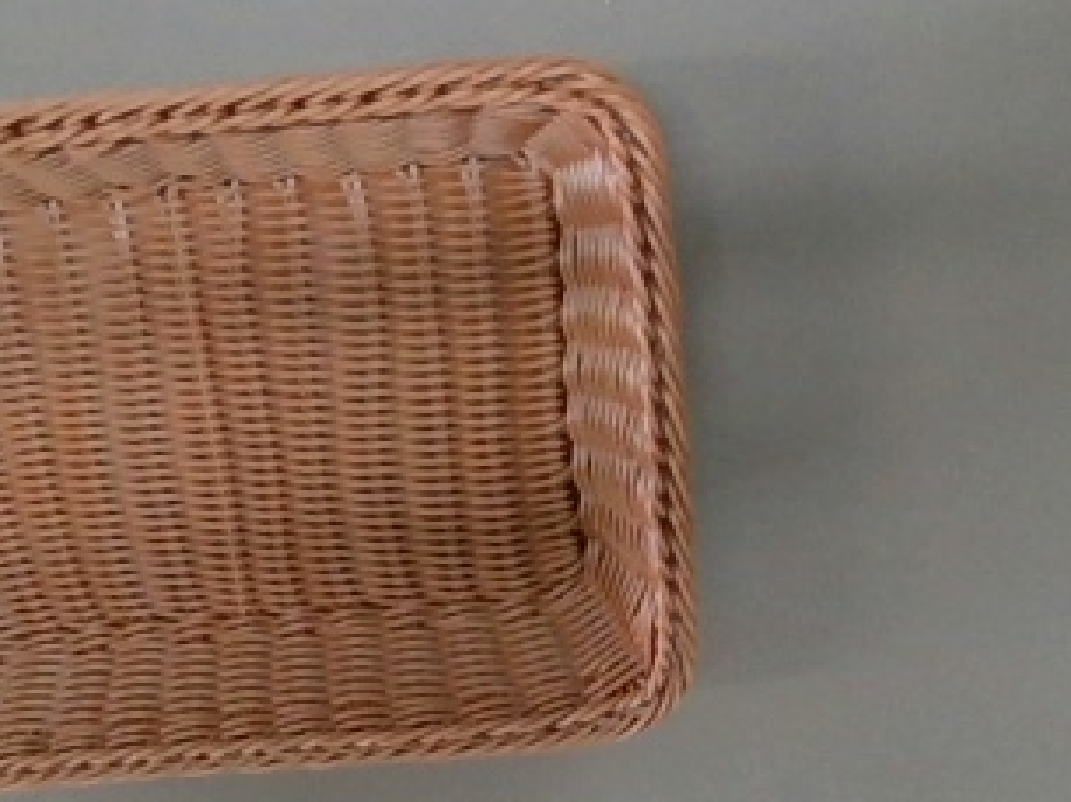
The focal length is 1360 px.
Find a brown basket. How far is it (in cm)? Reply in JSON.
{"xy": [208, 429], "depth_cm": 51.1}
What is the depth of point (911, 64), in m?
0.48
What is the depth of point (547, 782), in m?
0.57
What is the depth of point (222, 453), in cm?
51.4
